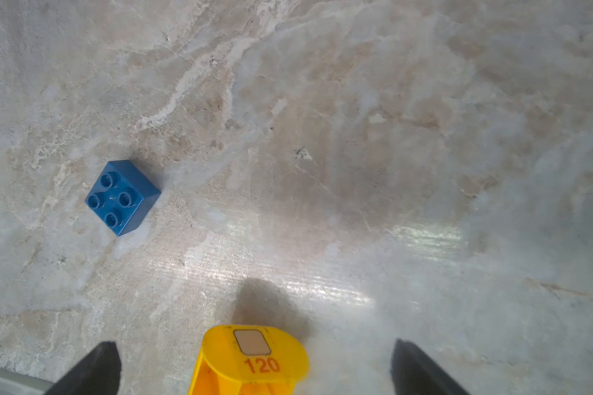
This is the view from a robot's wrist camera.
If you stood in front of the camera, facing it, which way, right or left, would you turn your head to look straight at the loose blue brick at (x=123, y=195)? right
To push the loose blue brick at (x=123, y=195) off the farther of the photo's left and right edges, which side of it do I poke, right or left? left
